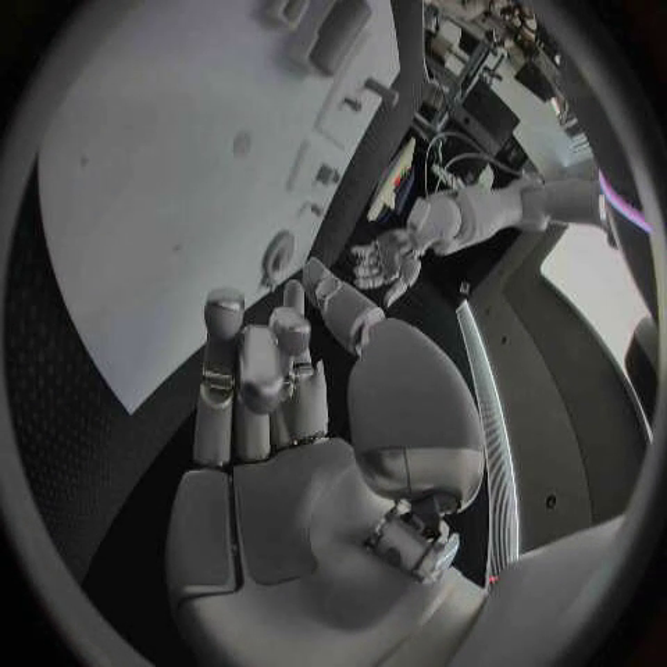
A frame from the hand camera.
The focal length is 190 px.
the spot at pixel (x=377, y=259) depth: 0.389 meters
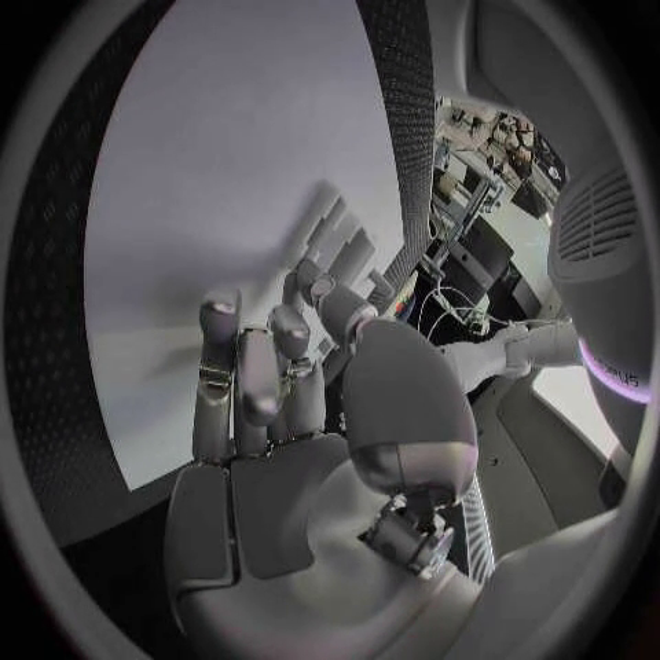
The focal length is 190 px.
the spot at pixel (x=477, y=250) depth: 0.912 meters
